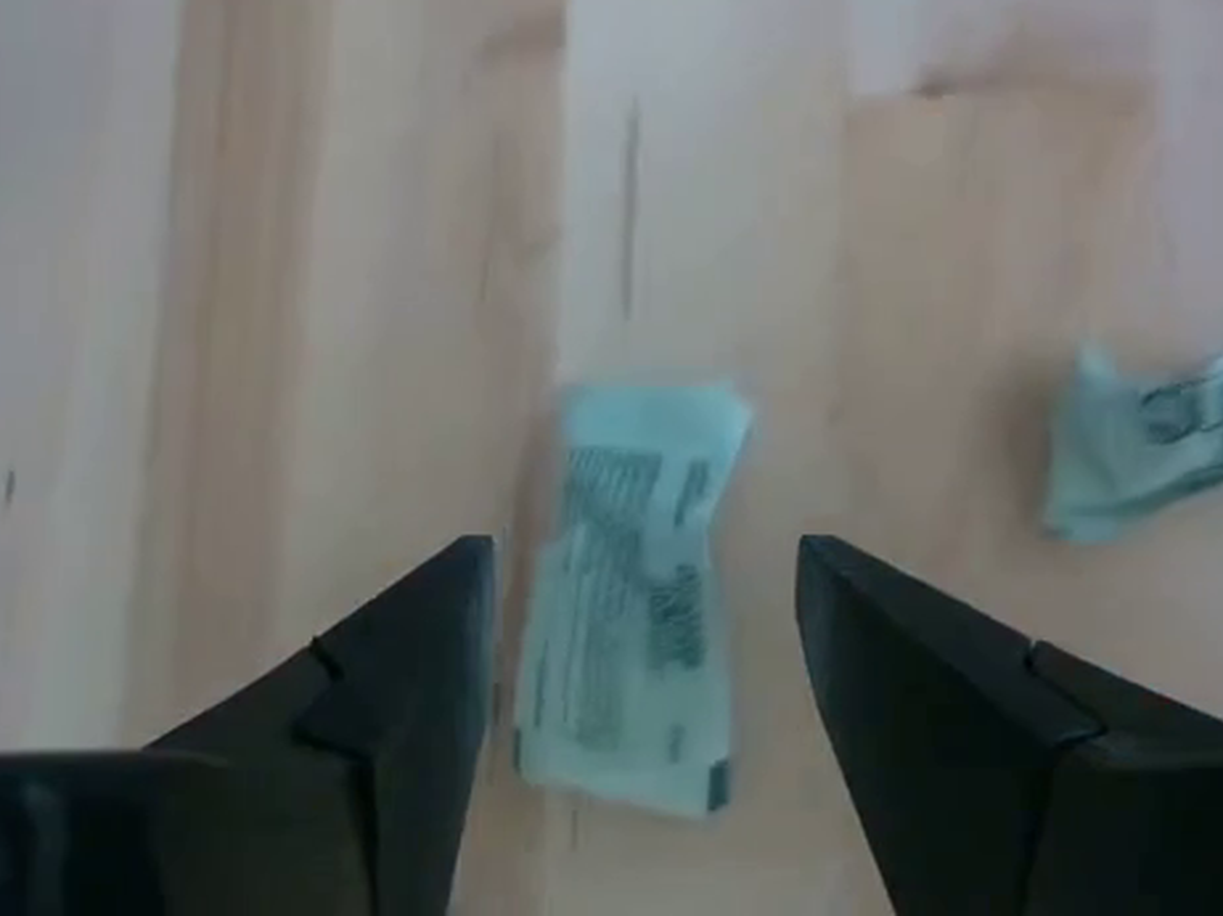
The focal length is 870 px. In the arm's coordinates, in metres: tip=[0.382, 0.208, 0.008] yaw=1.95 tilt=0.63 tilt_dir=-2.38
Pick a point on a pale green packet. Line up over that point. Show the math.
Pale green packet: at (626, 721)
Where the gripper would land: (672, 583)
Error right in the image ~ -0.007 m
Error up in the image ~ -0.019 m
Image right, in the arm's axes = (cos(yaw), sin(yaw)) = (cos(1.95), sin(1.95)) = (-0.370, 0.929)
Image up, in the arm's axes = (-sin(yaw), cos(yaw)) = (-0.929, -0.370)
Move = error right * image right + error up * image up = -0.007 * (-0.370, 0.929) + (-0.019) * (-0.929, -0.370) = (0.020, 0.001) m
Target = tip + move = (0.382, 0.208) + (0.020, 0.001) = (0.402, 0.209) m
Length of the move = sqrt(0.020**2 + 0.001**2) = 0.02002 m
Already lined up (within 0.02 m)? 0.02002 >= 0.02, so no
